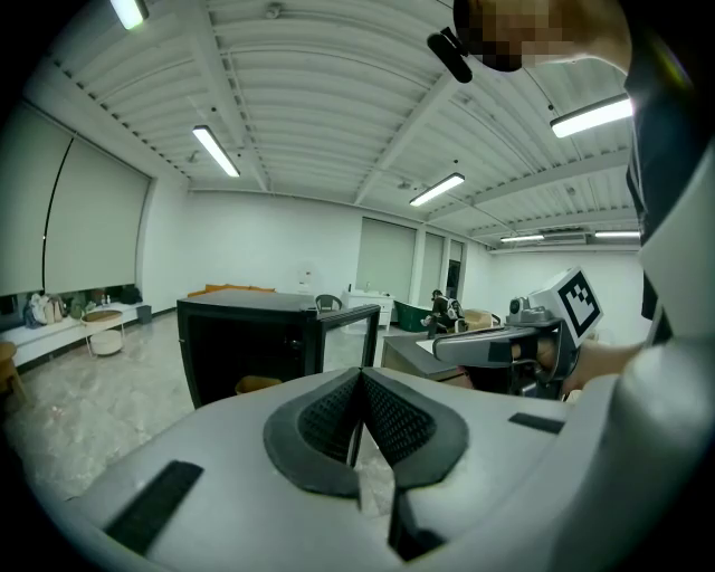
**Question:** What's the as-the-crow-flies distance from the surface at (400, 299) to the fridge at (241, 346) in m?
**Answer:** Best guess: 3.93 meters.

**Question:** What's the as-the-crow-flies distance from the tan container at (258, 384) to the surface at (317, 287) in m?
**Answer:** Best guess: 3.02 meters.

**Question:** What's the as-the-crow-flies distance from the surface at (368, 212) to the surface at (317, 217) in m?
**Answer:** Best guess: 1.15 meters.

